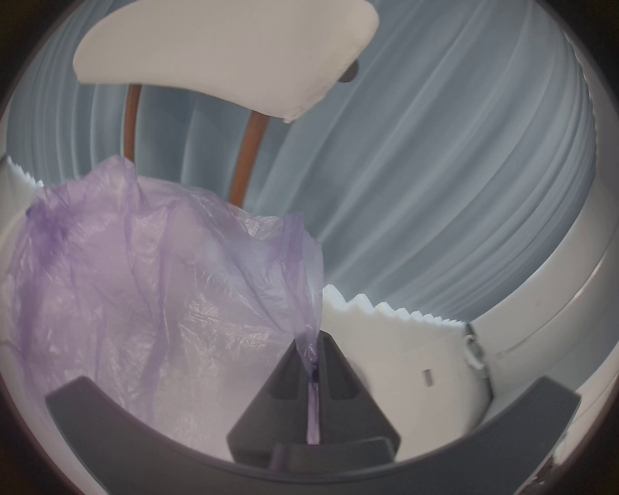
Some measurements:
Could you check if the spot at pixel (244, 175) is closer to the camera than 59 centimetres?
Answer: yep
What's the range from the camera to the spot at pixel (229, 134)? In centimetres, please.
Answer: The spot at pixel (229, 134) sits about 31.5 centimetres away.
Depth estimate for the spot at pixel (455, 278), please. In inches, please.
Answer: Around 30.8 inches.
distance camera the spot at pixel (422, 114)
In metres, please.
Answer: The camera is 0.301 metres from the spot at pixel (422, 114).
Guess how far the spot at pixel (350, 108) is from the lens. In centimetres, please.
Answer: It's roughly 32.4 centimetres from the lens.
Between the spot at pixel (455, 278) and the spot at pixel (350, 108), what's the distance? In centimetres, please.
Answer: Approximately 103.1 centimetres.
